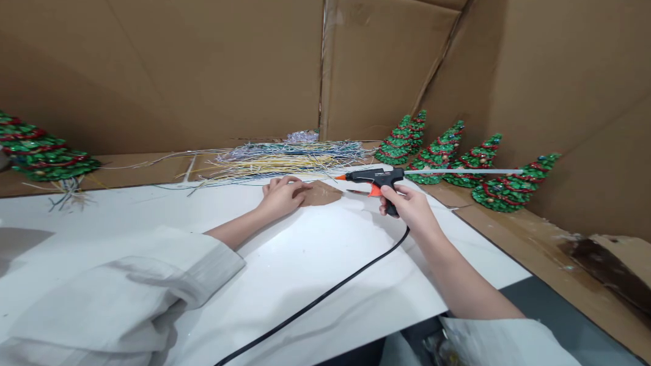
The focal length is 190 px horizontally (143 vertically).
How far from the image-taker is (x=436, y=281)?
0.24m

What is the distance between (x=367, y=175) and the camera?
0.33 m

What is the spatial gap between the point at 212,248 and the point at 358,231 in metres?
0.22

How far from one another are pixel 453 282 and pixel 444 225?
0.16m

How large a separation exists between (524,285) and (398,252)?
21.7cm

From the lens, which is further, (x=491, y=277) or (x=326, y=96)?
(x=326, y=96)

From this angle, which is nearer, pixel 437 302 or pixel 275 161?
pixel 437 302

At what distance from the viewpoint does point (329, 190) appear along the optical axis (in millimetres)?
428

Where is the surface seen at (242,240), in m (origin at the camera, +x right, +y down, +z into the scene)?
(-0.124, 0.114, 0.295)

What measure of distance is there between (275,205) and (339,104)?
447mm

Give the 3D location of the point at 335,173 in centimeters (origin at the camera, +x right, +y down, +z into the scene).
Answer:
(2.6, -3.3, 49.4)

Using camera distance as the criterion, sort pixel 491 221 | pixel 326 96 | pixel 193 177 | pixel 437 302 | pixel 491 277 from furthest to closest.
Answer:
pixel 326 96 > pixel 193 177 > pixel 491 221 > pixel 491 277 > pixel 437 302

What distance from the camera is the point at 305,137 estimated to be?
2.189ft

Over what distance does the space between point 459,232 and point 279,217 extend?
0.34 metres

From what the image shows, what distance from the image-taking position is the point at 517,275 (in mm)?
273

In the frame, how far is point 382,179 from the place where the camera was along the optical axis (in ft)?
1.03

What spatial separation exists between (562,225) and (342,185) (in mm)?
469

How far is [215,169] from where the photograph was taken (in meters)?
0.48

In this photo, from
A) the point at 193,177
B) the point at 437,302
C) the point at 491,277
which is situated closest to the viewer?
the point at 437,302

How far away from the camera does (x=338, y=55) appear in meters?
0.47

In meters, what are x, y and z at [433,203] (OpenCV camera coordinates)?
(0.244, 0.062, 0.413)

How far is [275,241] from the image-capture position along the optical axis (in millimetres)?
316

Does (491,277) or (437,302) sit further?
(491,277)
